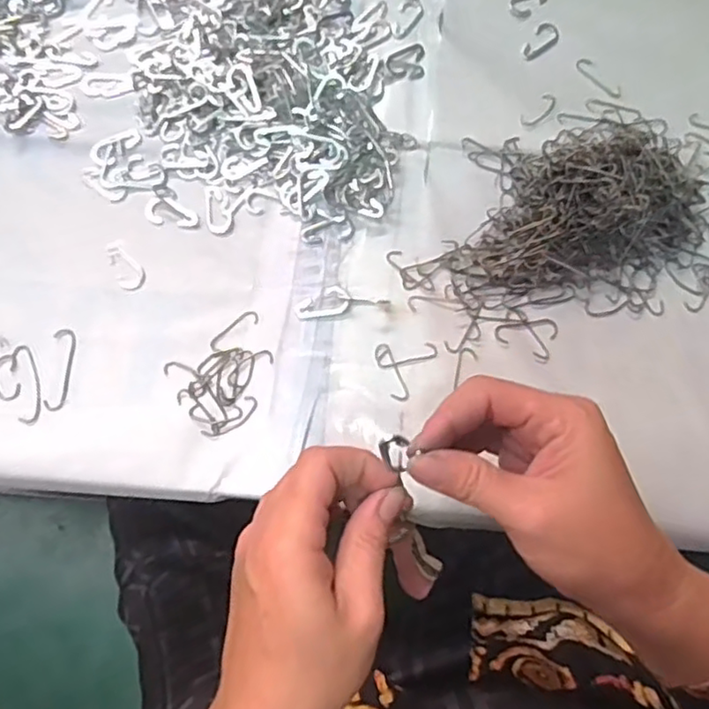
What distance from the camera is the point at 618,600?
25.4 cm

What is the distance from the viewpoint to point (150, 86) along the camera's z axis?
46.9 centimetres

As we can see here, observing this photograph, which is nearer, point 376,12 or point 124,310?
point 124,310

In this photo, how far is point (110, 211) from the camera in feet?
1.471

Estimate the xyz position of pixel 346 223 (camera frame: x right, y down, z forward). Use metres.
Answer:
(-0.006, -0.091, 0.450)

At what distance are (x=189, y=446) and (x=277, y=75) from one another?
265 millimetres

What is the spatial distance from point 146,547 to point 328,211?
492 mm

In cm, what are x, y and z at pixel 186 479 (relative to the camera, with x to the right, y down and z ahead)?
(-10.4, 7.7, 39.9)

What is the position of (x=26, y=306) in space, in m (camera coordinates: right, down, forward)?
(-0.217, -0.032, 0.427)

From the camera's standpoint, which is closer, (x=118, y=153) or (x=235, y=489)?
(x=235, y=489)

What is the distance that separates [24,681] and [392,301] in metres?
1.070

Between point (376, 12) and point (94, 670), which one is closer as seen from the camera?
point (376, 12)

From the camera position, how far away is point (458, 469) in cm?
26.7

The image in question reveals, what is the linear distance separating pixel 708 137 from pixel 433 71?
0.210m

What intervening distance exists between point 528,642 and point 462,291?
0.770 feet

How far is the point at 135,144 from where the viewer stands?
0.461 metres

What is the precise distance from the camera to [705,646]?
0.837 feet

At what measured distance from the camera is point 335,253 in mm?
444

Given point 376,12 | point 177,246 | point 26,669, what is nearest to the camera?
point 177,246

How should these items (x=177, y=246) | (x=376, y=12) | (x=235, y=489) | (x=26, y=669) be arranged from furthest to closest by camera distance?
1. (x=26, y=669)
2. (x=376, y=12)
3. (x=177, y=246)
4. (x=235, y=489)

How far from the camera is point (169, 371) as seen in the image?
41.7 cm

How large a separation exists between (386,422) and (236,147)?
222 mm

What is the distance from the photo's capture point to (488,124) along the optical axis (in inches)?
18.67
